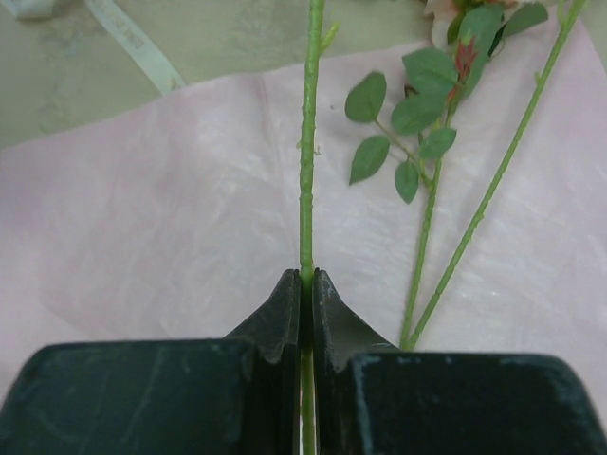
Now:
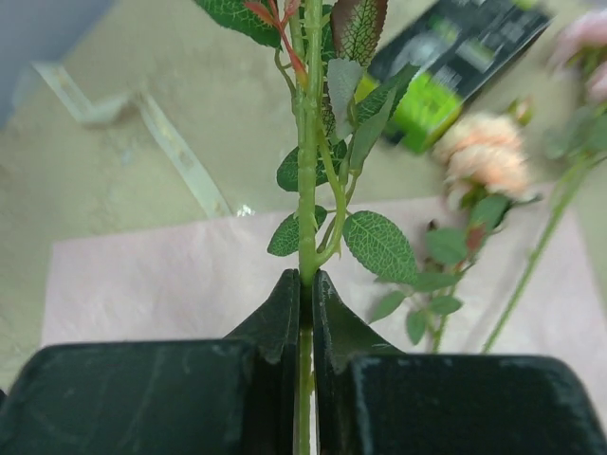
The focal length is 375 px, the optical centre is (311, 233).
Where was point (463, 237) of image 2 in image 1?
[451, 60]
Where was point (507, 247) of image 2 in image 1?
[510, 82]
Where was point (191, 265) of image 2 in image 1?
[148, 149]
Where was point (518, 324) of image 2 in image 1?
[530, 165]
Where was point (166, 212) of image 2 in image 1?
[118, 99]
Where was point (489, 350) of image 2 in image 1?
on the gripper
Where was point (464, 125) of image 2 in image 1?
out of view
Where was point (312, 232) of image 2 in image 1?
moved
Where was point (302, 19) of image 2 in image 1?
out of view
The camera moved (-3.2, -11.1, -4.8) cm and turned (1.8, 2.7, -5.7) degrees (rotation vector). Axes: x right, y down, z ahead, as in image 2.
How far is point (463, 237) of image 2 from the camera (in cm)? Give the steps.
Same point in image 1: (451, 60)
Lens distortion: small
Without the rotation = (451, 60) rotated by (-1.8, -2.7, 5.7) degrees = (445, 90)
Shift in y = 90 - 237 = -147 px
Pixels from centre = 90 - 233 = -143 px
Depth = (focal length * move down - pixels from centre * move ahead) / shift = (375 * (-11.1) - (-143) * (-4.8)) / (-147) = (-4162.5 - 686.4) / (-147) = -4848.9 / (-147) = 33.0 cm
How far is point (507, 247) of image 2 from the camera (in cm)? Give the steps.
Same point in image 1: (510, 82)
Lens distortion: small
Without the rotation = (510, 82) rotated by (-1.8, -2.7, 5.7) degrees = (499, 118)
Shift in y = 118 - 247 = -129 px
Pixels from centre = 118 - 233 = -115 px
Depth = (focal length * move down - pixels from centre * move ahead) / shift = (375 * (-11.1) - (-115) * (-4.8)) / (-129) = (-4162.5 - 552) / (-129) = -4714.5 / (-129) = 36.5 cm
